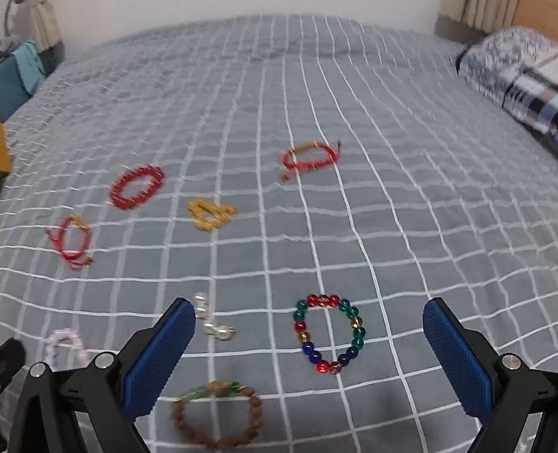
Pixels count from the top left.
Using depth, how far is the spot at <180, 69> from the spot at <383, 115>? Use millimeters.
The Euclidean distance from the spot at <180, 69> to the spot at <383, 115> measures 573 mm.
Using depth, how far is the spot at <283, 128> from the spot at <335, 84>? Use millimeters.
The Euclidean distance from the spot at <283, 128> to the spot at <335, 84> measures 256 mm.
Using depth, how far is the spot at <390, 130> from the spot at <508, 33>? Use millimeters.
The Euclidean distance from the spot at <390, 130> to the spot at <508, 33> measures 744 mm.
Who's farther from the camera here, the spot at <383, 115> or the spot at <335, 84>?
Out of the spot at <383, 115> and the spot at <335, 84>, the one further from the camera is the spot at <335, 84>.
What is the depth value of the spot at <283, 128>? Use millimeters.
In this image, the depth of the spot at <283, 128> is roughly 422 mm.
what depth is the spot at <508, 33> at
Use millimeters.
The z-distance from the camera to the spot at <508, 33> is 520 mm.
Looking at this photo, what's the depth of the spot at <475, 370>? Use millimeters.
The z-distance from the camera to the spot at <475, 370> is 59 mm.
